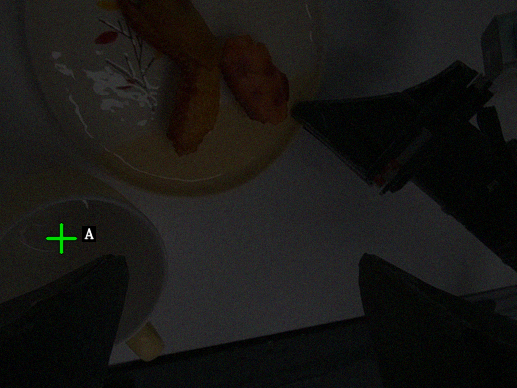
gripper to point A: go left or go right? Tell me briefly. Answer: Relative to the end effector, point A falls on the left.
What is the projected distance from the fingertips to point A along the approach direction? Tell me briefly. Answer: The axial distance from the jaws to point A is 79 millimetres.
